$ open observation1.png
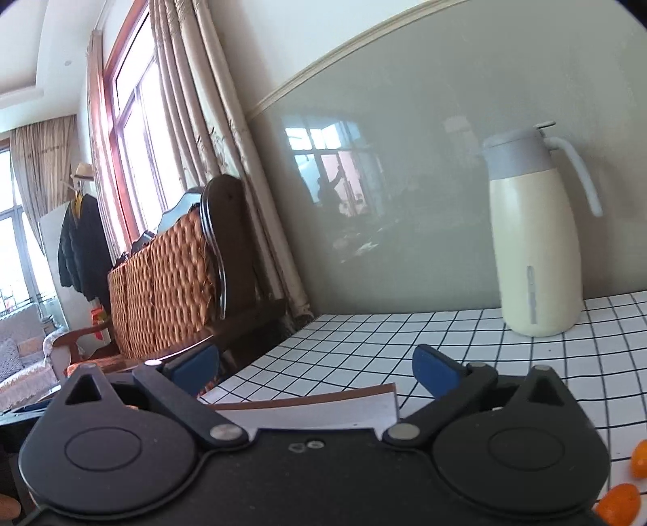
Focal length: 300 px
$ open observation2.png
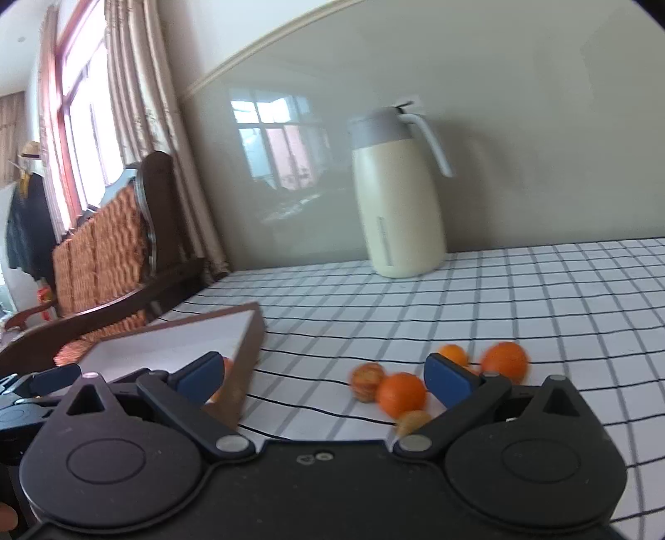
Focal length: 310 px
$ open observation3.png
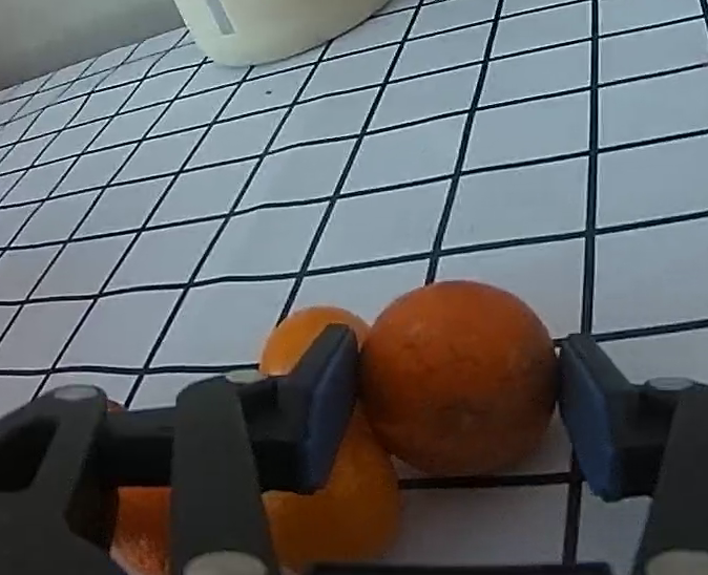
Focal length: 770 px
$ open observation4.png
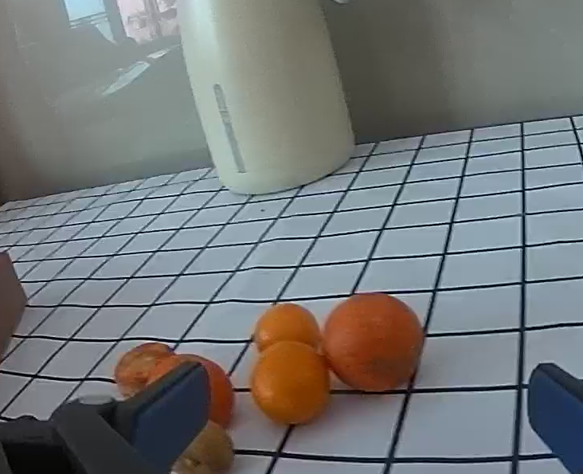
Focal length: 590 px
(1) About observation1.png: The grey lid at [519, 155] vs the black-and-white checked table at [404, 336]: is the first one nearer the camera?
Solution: yes
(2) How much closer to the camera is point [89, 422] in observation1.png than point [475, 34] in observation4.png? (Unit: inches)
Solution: 18.8 in
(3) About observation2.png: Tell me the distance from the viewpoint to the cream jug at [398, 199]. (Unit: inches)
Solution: ~17.6 in
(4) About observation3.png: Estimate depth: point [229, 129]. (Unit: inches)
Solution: ~14.4 in
